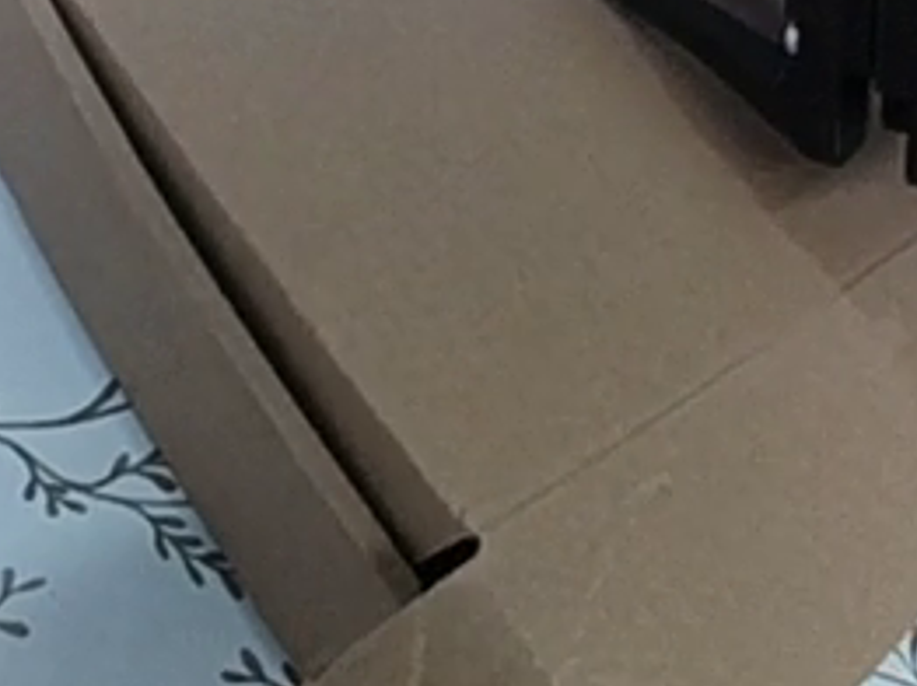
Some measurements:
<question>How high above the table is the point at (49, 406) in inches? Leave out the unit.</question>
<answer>0.0</answer>
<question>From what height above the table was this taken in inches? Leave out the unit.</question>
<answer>9.3</answer>
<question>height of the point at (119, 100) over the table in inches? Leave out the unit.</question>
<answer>2.3</answer>
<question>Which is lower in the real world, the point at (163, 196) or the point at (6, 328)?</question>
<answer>point at (6, 328)</answer>
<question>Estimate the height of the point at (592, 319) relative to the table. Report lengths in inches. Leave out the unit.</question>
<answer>2.9</answer>
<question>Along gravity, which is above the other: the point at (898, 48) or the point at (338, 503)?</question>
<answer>point at (898, 48)</answer>
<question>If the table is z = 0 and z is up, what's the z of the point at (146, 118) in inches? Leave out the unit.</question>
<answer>2.5</answer>
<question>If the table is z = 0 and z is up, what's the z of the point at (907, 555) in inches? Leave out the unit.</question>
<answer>3.0</answer>
